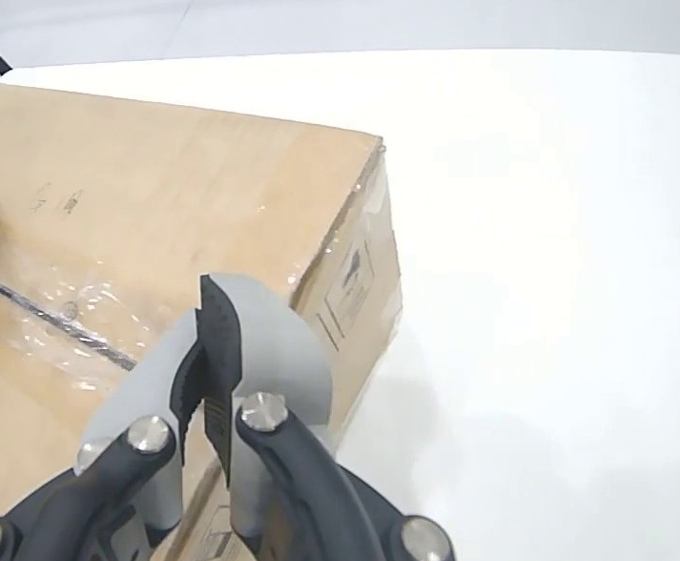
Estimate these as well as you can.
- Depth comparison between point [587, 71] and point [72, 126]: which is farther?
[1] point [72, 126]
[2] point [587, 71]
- 2
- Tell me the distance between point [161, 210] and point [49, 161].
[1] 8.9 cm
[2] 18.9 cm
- 1
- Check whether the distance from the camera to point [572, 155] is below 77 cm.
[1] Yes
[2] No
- 1
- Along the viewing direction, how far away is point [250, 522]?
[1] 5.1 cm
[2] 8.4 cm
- 2
